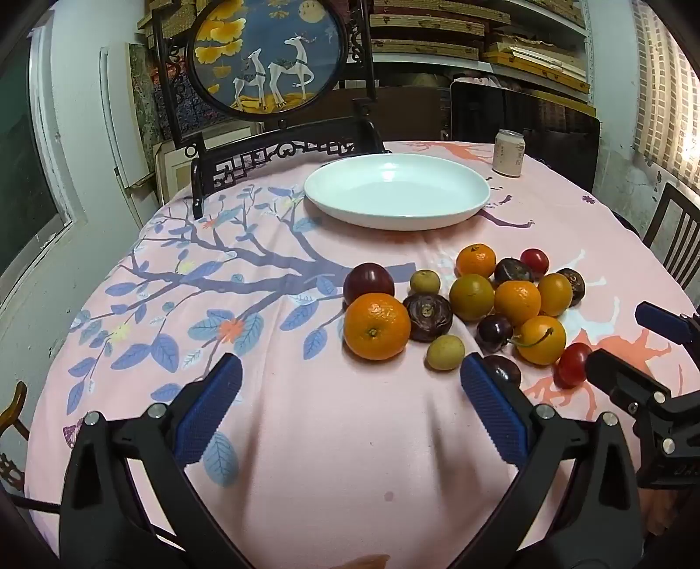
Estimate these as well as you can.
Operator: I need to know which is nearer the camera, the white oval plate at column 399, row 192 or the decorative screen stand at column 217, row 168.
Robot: The white oval plate.
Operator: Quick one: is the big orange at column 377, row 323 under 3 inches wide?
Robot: Yes.
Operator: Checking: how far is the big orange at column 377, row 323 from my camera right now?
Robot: Approximately 6.6 inches.
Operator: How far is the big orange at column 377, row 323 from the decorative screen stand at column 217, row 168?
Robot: Approximately 17.6 inches.
